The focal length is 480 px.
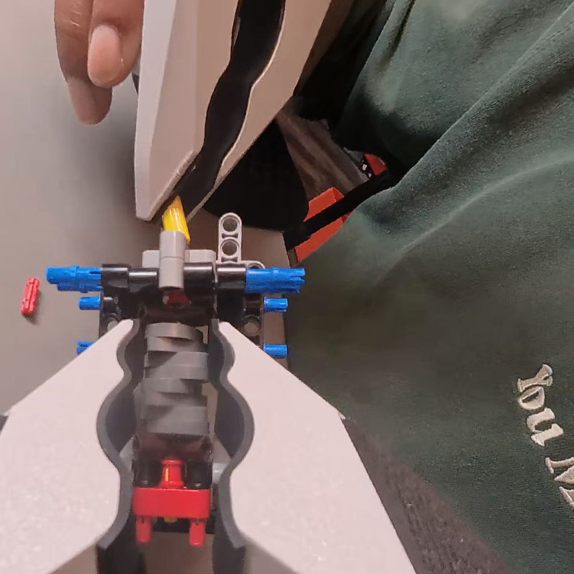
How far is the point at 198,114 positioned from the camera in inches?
5.76

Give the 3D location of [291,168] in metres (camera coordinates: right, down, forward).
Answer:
(-0.006, -0.093, 0.431)

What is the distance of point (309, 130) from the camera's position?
1.946 metres

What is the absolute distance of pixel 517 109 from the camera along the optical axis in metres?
0.334

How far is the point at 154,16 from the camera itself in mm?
138

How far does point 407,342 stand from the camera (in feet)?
1.009

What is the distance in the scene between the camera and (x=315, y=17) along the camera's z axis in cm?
18.4

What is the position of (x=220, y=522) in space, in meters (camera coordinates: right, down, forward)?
(-0.011, 0.037, 0.069)

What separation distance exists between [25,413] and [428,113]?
365mm

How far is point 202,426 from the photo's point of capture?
127 mm

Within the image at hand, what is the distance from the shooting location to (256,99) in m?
0.167

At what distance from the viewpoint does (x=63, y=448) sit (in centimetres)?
7.6

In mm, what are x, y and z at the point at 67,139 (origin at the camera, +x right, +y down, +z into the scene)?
(-109, -70, 228)
